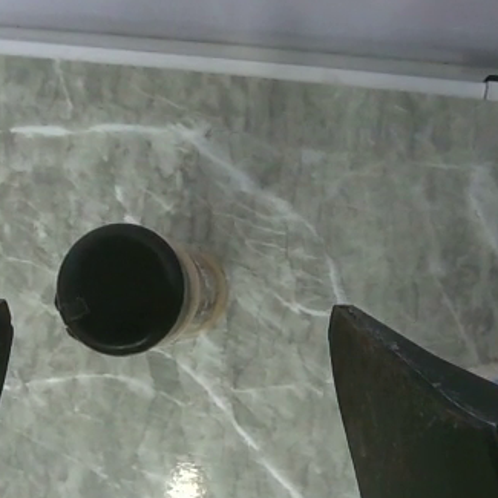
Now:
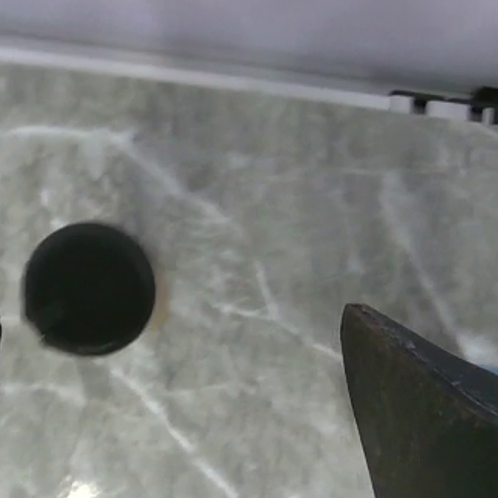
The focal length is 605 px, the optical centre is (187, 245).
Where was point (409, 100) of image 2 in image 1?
out of view
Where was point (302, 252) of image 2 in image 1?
[378, 251]
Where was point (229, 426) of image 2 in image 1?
[295, 427]
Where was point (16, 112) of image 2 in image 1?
[93, 110]
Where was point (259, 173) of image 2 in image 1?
[334, 169]
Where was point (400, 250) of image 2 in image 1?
[488, 251]
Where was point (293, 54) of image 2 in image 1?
[376, 41]
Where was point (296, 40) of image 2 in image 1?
[378, 26]
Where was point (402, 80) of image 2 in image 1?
out of view
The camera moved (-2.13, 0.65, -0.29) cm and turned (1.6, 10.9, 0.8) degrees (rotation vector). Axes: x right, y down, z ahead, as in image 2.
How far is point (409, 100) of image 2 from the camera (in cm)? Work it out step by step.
Same point in image 1: out of view, so can't triangulate
Depth: about 31.1 cm
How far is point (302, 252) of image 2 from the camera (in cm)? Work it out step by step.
Same point in image 1: (378, 251)
Lens distortion: small
With the camera's turn undone = (378, 251) rotated by (-1.6, -10.9, -0.8) degrees = (257, 266)
Disparity in x = 257 - 302 = -45 px
Pixels from centre = 257 - 187 = 70 px
Depth = (focal length * move right - pixels from centre * move ahead) / disparity = (605 * (-2.13) - 70 * (-0.29)) / (-45) = (-1288.65 - (-20.3)) / (-45) = -1268.35 / (-45) = 28.2 cm
